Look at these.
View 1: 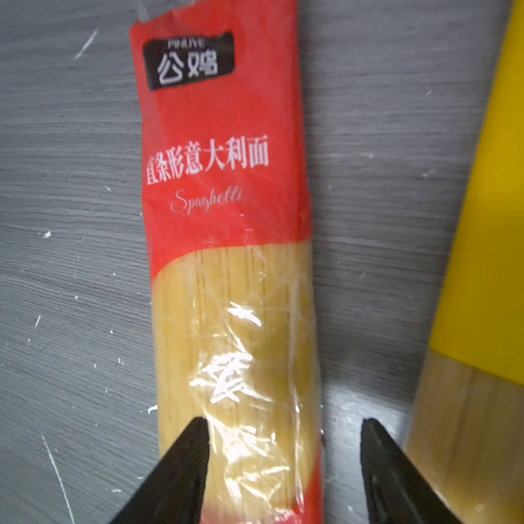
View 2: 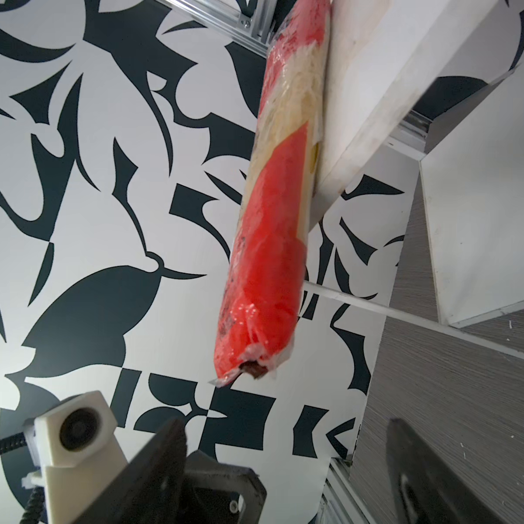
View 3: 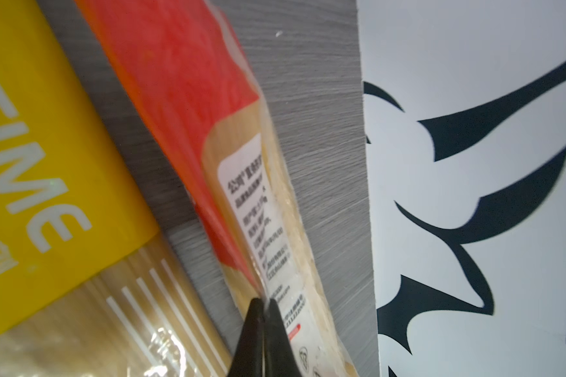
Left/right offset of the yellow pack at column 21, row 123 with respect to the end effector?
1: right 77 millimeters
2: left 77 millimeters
2
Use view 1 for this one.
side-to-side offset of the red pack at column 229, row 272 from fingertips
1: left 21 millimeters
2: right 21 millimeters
1
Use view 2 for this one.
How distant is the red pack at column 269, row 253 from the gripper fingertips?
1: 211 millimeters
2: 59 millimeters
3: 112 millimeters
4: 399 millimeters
2
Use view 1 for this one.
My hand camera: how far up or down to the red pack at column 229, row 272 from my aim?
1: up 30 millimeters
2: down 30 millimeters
1
